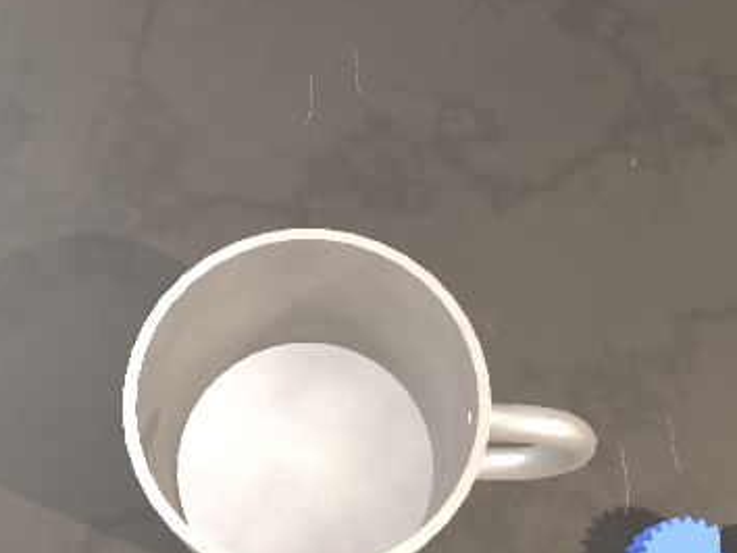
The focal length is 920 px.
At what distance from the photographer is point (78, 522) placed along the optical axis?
0.970 ft

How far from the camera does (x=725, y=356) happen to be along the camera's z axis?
334mm

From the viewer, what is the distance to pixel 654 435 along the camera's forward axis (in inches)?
12.63

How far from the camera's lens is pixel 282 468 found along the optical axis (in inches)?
11.94

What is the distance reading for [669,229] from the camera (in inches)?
13.91

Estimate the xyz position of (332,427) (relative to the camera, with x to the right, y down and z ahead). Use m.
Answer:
(-0.012, 0.051, 0.310)

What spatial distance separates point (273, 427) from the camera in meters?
0.31

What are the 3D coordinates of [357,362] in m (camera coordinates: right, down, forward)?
(-0.004, 0.030, 0.319)

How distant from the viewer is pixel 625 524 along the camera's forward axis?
0.31 metres

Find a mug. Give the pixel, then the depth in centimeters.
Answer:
[321,414], 31.1 centimeters

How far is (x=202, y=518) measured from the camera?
0.968 ft
